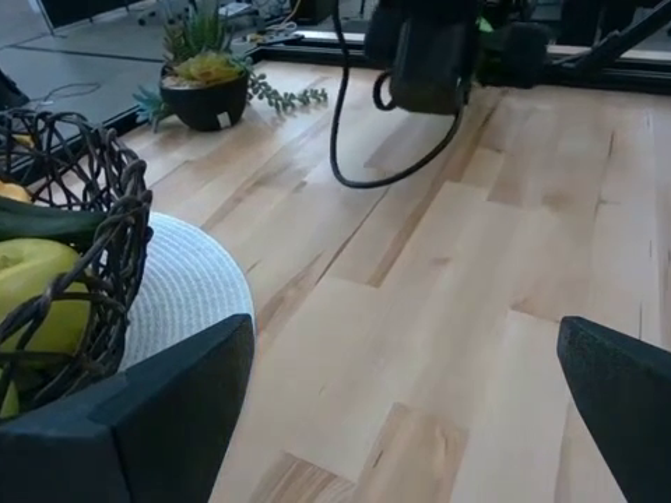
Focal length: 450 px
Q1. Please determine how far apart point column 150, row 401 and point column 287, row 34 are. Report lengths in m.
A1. 0.864 metres.

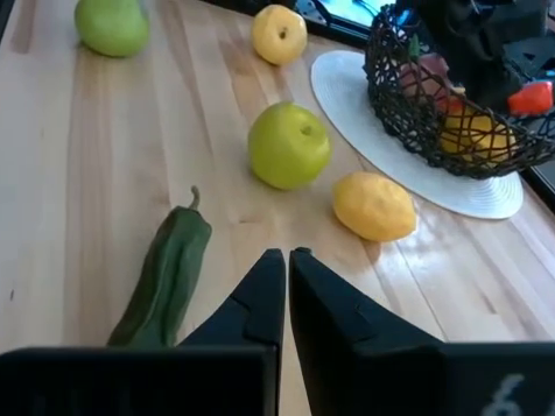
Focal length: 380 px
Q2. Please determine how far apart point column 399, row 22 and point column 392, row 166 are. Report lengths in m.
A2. 0.179 metres.

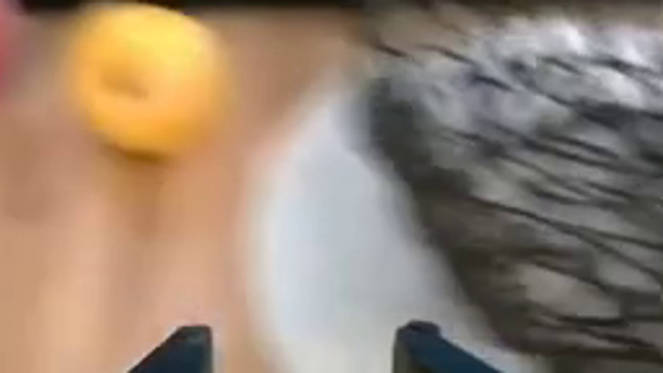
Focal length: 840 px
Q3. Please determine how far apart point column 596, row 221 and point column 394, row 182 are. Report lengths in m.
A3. 0.091 metres.

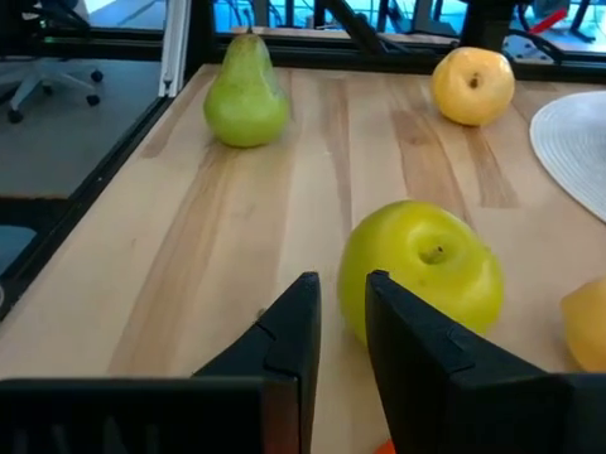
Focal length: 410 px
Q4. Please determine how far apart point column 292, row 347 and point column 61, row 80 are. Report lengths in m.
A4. 3.008 metres.

